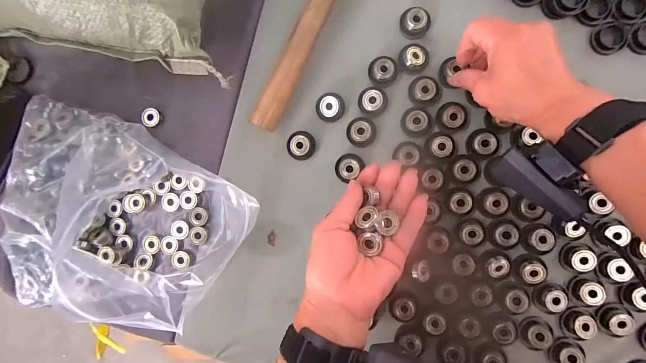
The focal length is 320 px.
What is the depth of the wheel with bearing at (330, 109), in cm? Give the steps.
Opposite edges: (330, 92), (330, 122)
Actual size ≈ 3.2 cm
Size in pixels = 122 - 92 = 30 px
Distance from the camera = focal length * actual size / size in pixels = 320 * 3.2 / 30 = 34.1 cm
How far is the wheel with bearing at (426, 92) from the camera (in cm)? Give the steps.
Opposite edges: (408, 90), (440, 90)
Actual size ≈ 3.5 cm
Size in pixels = 440 - 408 = 32 px
Distance from the camera = focal length * actual size / size in pixels = 320 * 3.5 / 32 = 35.0 cm
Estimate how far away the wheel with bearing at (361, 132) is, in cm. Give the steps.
Opposite edges: (362, 117), (362, 147)
Actual size ≈ 3.3 cm
Size in pixels = 147 - 117 = 30 px
Distance from the camera = focal length * actual size / size in pixels = 320 * 3.3 / 30 = 35.2 cm
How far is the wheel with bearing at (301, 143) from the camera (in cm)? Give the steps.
Opposite edges: (301, 130), (301, 160)
Actual size ≈ 3.3 cm
Size in pixels = 160 - 130 = 30 px
Distance from the camera = focal length * actual size / size in pixels = 320 * 3.3 / 30 = 35.2 cm
